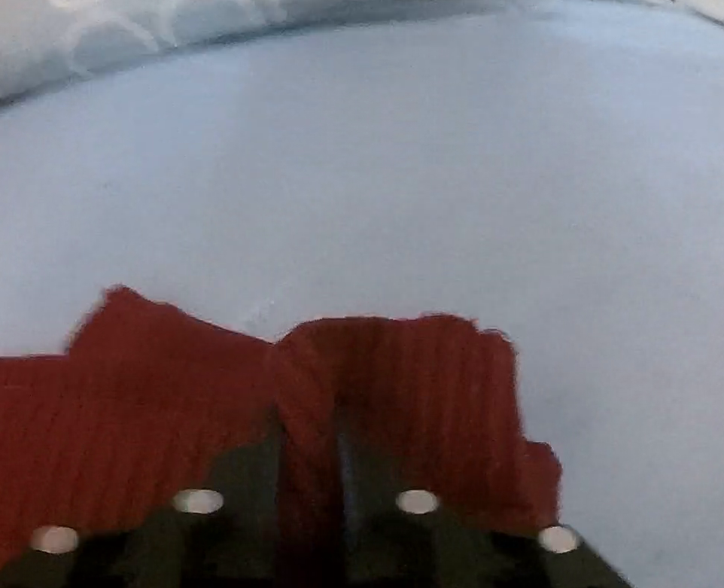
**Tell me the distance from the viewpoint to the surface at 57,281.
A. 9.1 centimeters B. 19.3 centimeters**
B.

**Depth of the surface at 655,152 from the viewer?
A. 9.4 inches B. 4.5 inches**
A.

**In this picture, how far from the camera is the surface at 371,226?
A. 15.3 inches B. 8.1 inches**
B.

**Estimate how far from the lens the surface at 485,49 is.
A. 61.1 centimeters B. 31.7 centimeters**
B.

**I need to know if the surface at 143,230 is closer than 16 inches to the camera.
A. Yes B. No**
A.

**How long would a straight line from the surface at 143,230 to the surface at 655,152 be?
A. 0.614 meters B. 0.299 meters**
B.

